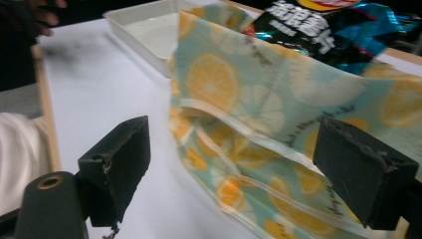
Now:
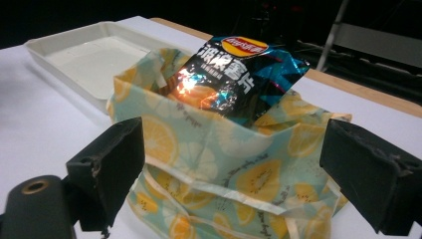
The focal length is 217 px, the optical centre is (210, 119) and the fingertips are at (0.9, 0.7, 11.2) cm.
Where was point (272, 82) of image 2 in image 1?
[357, 46]
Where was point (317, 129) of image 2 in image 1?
out of view
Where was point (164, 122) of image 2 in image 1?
[227, 61]
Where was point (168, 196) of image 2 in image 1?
[220, 153]
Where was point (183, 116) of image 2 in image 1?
[251, 51]
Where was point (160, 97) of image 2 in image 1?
[227, 29]
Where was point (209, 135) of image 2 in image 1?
[279, 76]
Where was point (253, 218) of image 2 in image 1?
[320, 191]
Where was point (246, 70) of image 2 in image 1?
[327, 26]
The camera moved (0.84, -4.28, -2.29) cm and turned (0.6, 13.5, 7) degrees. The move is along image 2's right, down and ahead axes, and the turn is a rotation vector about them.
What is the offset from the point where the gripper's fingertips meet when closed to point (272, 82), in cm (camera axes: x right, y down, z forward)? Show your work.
Match in image 1: (357, 46)
Lens distortion: small
Corrected for the turn = (357, 46) rotated by (-0.6, -13.5, -7) degrees = (283, 44)
Shift in y = 44 − 82 = -38 px
Pixels from centre = 44 − 119 = -75 px
Depth = (focal length × move down − pixels from centre × move ahead) ÷ shift = (217 × (-4.28) − (-75) × (-2.29)) ÷ (-38) = (-928.76 − 171.75) ÷ (-38) = -1100.51 ÷ (-38) = 29.0 cm
Right of the camera = (x − centre x) × depth ÷ focal length = (272 − 210) × 29.0 ÷ 217 = 8.3 cm
Down from the camera = (y − centre y) × depth ÷ focal length = (82 − 119) × 29.0 ÷ 217 = -4.9 cm
From the fingertips = (right, down, depth) − fingertips = (8.3, -4.9, 29.0) − (0.9, 0.7, 11.2) = (7.4, -5.6, 17.8) cm
Is that point where the fingertips would close? no
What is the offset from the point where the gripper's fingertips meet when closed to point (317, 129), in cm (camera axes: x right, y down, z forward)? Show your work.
Match in image 1: out of view, so can't triangulate
Estimated depth ≈ 20.3 cm
Right of the camera = (x − centre x) × depth ÷ focal length = (317 − 210) × 20.3 ÷ 217 = 10.0 cm
Down from the camera = (y − centre y) × depth ÷ focal length = (129 − 119) × 20.3 ÷ 217 = 0.9 cm
From the fingertips = (right, down, depth) − fingertips = (10.0, 0.9, 20.3) − (0.9, 0.7, 11.2) = (9.1, 0.2, 9.1) cm
Is that point where the fingertips would close? no
